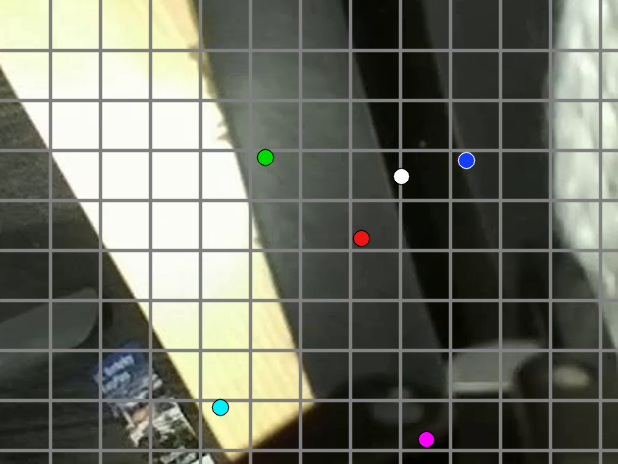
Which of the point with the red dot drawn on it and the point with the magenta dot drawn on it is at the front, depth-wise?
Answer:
point with the magenta dot drawn on it
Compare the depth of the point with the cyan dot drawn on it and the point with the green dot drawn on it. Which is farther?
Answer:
point with the cyan dot drawn on it
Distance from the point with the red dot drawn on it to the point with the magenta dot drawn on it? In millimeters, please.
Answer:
80
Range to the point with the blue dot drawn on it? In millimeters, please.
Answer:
181
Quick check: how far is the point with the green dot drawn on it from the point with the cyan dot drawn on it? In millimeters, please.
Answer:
110
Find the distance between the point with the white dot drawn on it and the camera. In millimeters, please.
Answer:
188
